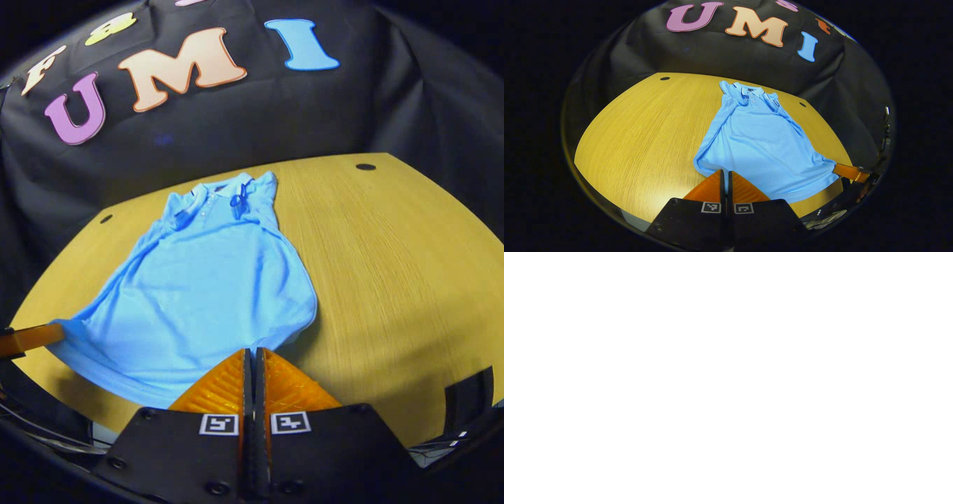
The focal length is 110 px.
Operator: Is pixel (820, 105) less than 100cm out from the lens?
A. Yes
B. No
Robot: A
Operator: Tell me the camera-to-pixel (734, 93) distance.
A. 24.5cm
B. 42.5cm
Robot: B
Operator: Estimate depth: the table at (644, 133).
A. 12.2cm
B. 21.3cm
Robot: B
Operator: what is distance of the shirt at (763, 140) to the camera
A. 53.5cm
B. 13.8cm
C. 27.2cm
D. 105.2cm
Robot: C
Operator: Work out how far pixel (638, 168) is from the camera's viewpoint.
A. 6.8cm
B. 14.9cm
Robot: B
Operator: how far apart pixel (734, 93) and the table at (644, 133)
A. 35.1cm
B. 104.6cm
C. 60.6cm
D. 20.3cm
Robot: A
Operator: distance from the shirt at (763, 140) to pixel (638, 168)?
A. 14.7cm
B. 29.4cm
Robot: B
